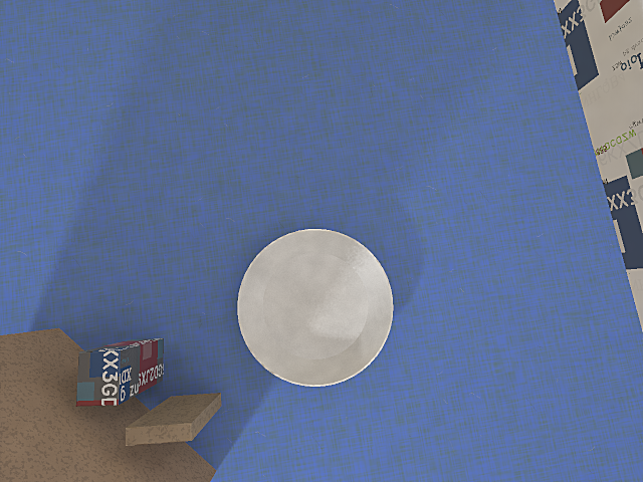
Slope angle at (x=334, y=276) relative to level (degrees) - 0 deg
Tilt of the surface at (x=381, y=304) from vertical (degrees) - 35 deg
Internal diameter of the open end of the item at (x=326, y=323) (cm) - 13.4cm
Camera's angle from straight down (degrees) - 8 deg
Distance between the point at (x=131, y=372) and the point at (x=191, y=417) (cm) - 5.9cm
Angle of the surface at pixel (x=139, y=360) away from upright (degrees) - 0 deg
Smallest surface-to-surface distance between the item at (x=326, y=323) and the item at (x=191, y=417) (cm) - 4.9cm
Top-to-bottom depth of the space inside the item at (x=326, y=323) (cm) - 2.5cm
